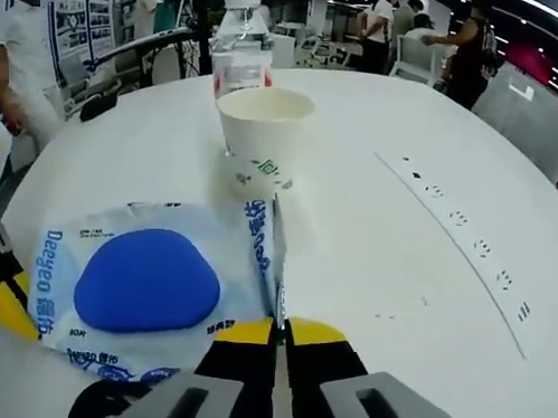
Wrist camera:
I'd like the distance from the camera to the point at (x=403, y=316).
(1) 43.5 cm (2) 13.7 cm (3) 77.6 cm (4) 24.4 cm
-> (2)
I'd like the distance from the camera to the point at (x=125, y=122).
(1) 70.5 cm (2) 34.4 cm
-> (2)
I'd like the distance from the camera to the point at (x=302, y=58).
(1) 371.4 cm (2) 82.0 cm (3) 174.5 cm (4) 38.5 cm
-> (1)
